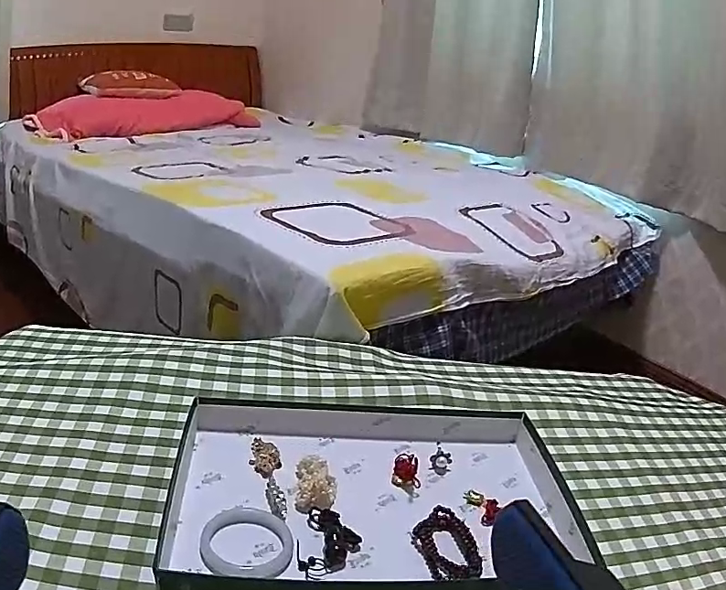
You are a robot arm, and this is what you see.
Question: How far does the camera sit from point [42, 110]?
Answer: 207.7 cm from the camera.

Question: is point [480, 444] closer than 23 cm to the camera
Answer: No.

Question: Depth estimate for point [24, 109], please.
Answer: About 201.7 cm.

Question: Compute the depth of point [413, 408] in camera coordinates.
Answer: The depth is 53.1 cm.

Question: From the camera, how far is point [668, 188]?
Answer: Maybe 160.5 cm.

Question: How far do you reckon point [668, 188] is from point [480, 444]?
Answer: Straight line: 146.5 cm.

